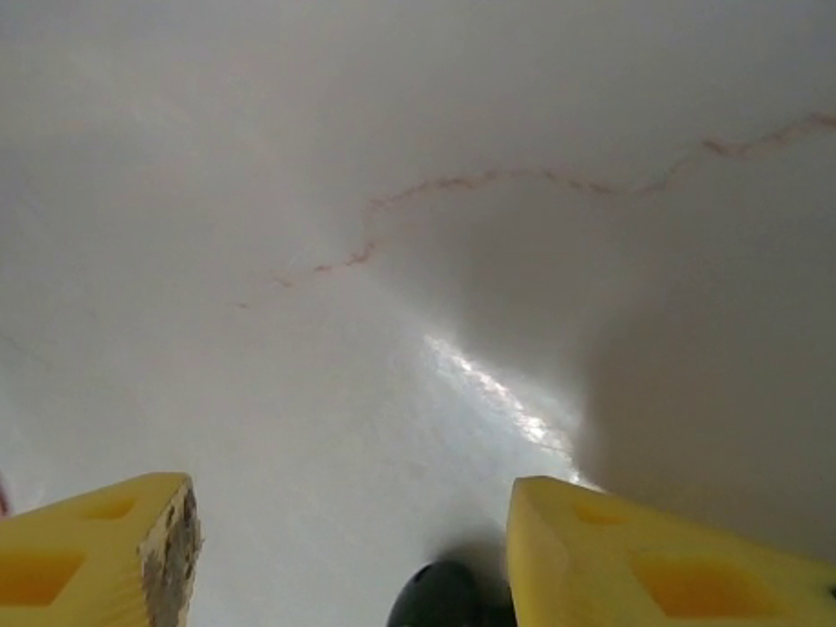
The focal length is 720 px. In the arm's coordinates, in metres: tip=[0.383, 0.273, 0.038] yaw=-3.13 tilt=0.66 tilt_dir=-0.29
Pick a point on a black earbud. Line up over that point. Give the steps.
Black earbud: at (441, 616)
Going straight down, the gripper lands at: (440, 434)
Error right in the image ≈ 0.006 m
Error up in the image ≈ -0.026 m
Image right, in the arm's axes = (cos(yaw), sin(yaw)) = (cos(-3.13), sin(-3.13)) = (-1.000, -0.012)
Image up, in the arm's axes = (-sin(yaw), cos(yaw)) = (0.012, -1.000)
Move = error right * image right + error up * image up = 0.006 * (-1.000, -0.012) + (-0.026) * (0.012, -1.000) = (-0.006, 0.026) m
Target = tip + move = (0.383, 0.273) + (-0.006, 0.026) = (0.377, 0.299) m
Length of the move = sqrt((-0.006)^2 + 0.026^2) = 0.027 m
Lined up before moving (within 0.02 m)? 0.027 >= 0.02, so no
